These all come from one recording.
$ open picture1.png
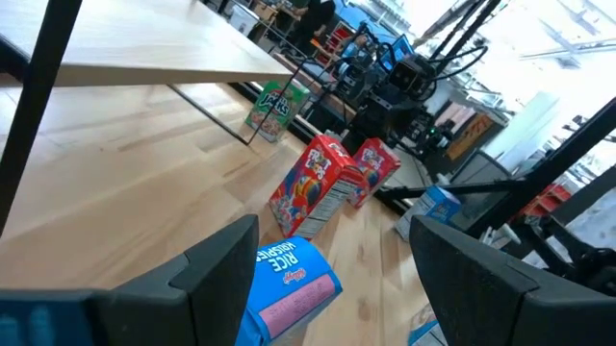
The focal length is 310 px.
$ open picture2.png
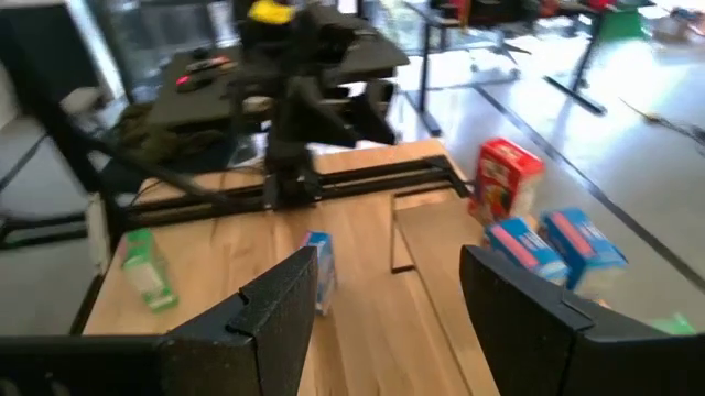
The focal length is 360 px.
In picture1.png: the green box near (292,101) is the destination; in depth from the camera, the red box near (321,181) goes farther
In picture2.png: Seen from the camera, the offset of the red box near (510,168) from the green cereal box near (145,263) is 50.6 cm right, 13.4 cm up and 9.3 cm back.
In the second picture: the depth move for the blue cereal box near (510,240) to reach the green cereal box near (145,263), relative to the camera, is farther
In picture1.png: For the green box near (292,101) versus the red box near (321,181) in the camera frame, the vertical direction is up.
